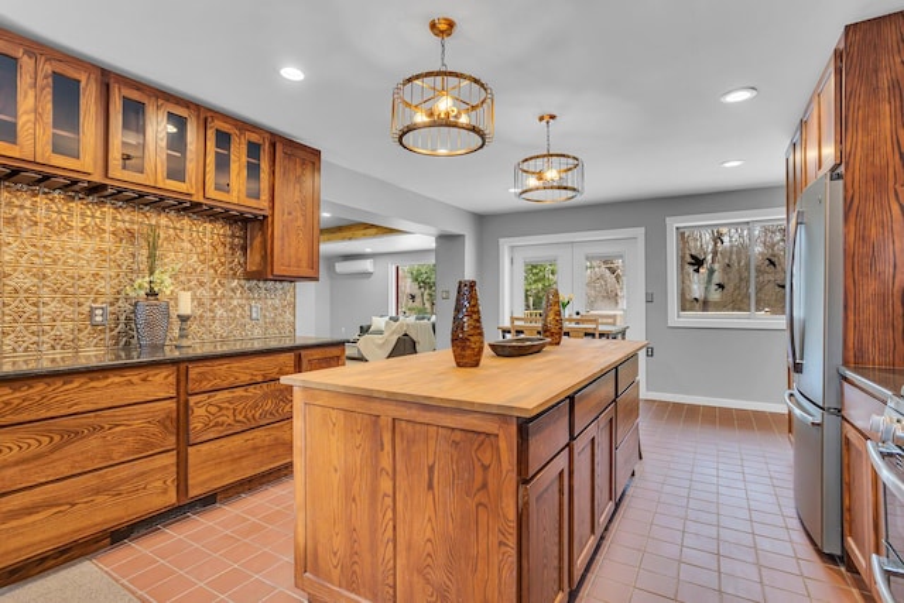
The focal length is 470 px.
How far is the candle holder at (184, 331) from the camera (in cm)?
298.8
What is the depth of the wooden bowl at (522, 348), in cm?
232.2
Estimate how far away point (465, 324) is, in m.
1.946
